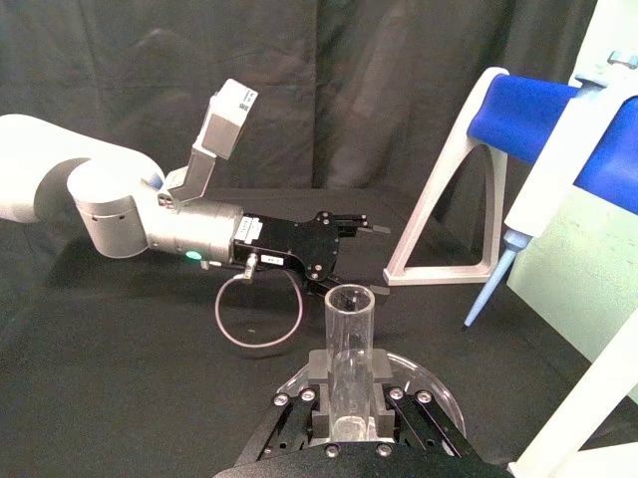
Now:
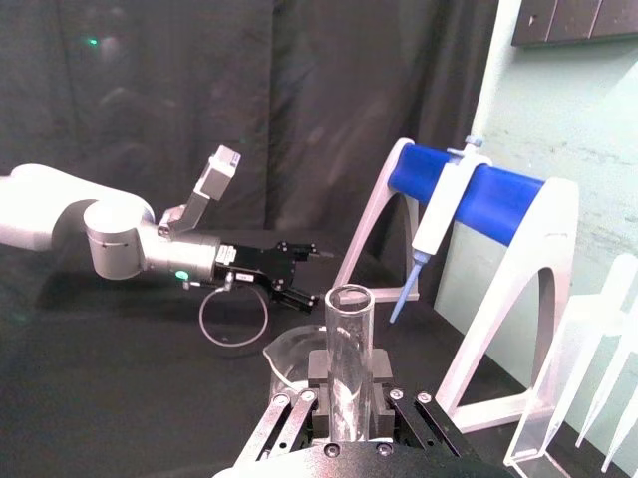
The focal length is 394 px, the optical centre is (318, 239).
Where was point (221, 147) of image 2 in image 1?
[228, 82]
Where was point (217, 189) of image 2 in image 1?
[223, 144]
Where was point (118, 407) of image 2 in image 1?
[112, 422]
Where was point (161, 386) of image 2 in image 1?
[168, 395]
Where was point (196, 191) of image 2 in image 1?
[197, 147]
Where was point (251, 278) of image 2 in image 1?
[281, 261]
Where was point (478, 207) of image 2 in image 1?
[619, 167]
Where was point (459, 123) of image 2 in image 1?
[561, 47]
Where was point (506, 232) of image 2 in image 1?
out of view
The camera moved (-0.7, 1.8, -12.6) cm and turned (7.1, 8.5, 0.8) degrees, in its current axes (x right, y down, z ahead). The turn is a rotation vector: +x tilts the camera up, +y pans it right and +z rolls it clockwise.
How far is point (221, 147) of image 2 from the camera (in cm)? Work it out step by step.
Same point in image 1: (228, 82)
Lens distortion: small
Without the rotation = (228, 82) rotated by (-7.1, -8.5, -0.8) degrees = (167, 132)
Parallax in x = 167 - 221 = -54 px
Pixels from centre = 167 - 318 = -151 px
Depth = (focal length × move right - pixels from centre × move ahead) / parallax = (394 × (-0.7) - (-151) × (-12.6)) / (-54) = (-275.8 - 1902.6) / (-54) = -2178.4 / (-54) = 40.3 cm
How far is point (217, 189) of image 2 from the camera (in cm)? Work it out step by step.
Same point in image 1: (223, 144)
Lens distortion: small
Without the rotation = (223, 144) rotated by (-7.1, -8.5, -0.8) degrees = (160, 193)
Parallax in x = 160 - 217 = -57 px
Pixels from centre = 160 - 318 = -158 px
Depth = (focal length × move right - pixels from centre × move ahead) / parallax = (394 × (-0.7) - (-158) × (-12.6)) / (-57) = (-275.8 - 1990.8) / (-57) = -2266.6 / (-57) = 39.8 cm
